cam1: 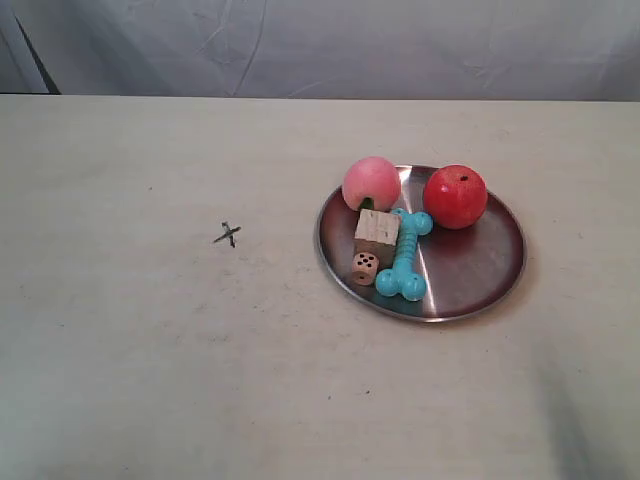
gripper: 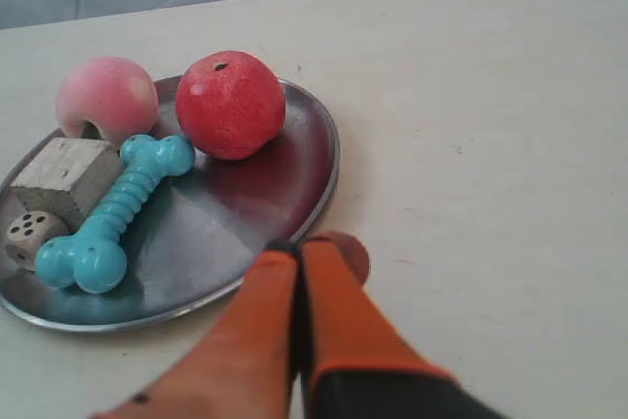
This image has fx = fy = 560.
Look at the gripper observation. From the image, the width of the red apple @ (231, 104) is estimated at 7.9 cm.
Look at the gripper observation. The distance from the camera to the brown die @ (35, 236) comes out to 36.1 cm.
